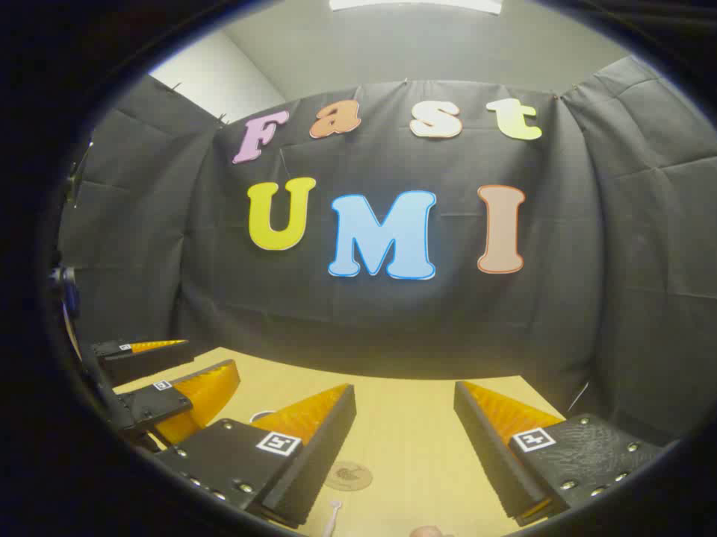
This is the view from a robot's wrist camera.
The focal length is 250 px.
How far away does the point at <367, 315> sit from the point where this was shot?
About 76.4 cm

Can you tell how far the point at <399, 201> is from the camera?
About 71.5 cm

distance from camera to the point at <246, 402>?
About 50.7 cm

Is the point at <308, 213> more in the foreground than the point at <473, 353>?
No

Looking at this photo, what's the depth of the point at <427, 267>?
About 67.6 cm

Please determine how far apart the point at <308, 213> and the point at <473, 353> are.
About 78.8 cm

